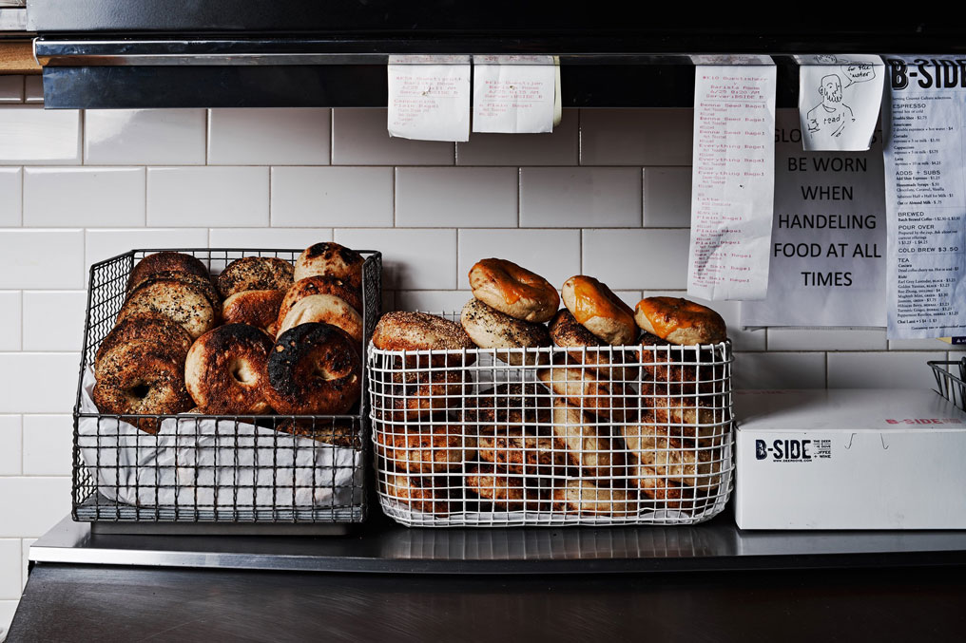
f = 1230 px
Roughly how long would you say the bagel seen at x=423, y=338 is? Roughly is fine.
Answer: Somewhere around 11 cm.
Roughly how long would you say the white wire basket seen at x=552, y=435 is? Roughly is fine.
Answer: Somewhere around 39 cm.
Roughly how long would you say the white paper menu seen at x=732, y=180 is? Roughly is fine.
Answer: Somewhere around 25 cm.
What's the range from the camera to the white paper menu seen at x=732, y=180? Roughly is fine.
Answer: 131 cm or so.
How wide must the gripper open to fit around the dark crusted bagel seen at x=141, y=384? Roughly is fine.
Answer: It's about 11 cm across.
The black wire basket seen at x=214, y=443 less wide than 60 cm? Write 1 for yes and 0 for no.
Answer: 1
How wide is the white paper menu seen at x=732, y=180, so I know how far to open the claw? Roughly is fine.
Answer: About 9 cm across.
